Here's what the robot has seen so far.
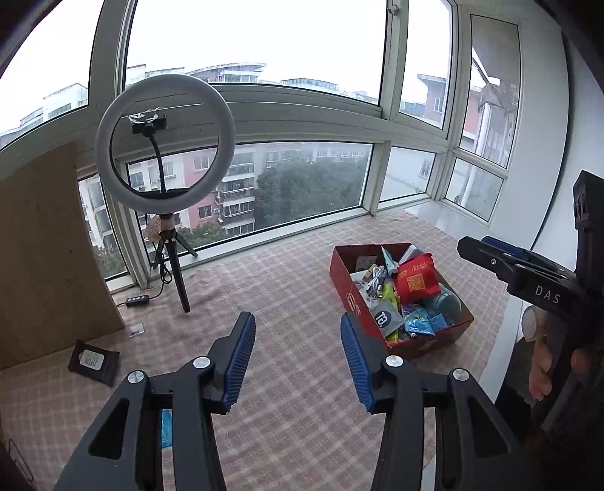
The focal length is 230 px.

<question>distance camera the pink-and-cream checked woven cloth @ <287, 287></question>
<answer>56.8 centimetres</answer>
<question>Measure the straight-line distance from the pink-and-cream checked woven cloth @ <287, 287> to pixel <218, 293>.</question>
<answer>16.8 centimetres</answer>
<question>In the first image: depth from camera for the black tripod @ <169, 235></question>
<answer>42.1 centimetres</answer>
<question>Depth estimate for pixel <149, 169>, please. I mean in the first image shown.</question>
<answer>43.0 centimetres</answer>
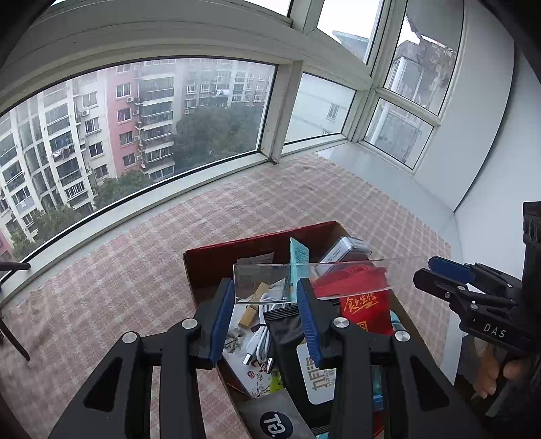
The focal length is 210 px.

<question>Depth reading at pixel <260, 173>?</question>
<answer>58.0 centimetres</answer>
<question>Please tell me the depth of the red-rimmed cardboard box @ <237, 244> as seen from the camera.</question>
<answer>27.0 centimetres</answer>
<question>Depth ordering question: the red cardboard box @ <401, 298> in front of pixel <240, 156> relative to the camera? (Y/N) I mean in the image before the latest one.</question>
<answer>Y</answer>
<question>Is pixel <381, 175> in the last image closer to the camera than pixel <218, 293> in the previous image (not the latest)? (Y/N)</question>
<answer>N</answer>
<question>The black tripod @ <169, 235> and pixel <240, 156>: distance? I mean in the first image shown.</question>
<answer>28.8 centimetres</answer>
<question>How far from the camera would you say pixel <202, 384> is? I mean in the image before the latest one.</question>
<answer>7.4 centimetres</answer>
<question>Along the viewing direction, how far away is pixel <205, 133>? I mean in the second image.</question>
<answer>44.8 centimetres</answer>
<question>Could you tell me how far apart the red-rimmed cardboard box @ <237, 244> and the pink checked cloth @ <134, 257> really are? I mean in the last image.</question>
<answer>20.2 centimetres</answer>
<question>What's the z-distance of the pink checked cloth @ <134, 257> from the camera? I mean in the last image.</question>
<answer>31.3 centimetres</answer>
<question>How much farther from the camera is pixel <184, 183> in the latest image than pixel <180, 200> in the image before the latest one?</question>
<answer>7.8 centimetres</answer>
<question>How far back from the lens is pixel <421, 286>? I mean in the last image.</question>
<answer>13.8 centimetres</answer>
